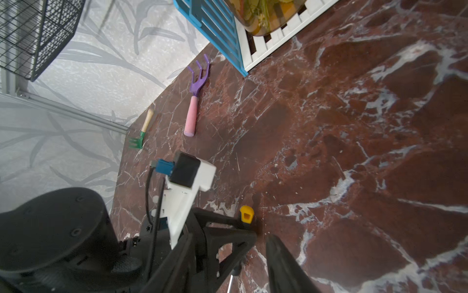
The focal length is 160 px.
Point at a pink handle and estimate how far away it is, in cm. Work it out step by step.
Position in the image: (189, 131)
Opposite edges: (188, 136), (193, 96)
Size in the image = √((193 − 188)² + (136 − 96)²) = 40 px
True size ≈ 10.5 cm
Distance from the camera = focal length × true size / size in the image = 160 × 10.5 / 40 = 42.0 cm
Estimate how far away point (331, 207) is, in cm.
19.1
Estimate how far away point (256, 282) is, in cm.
22.5
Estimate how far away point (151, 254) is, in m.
0.166
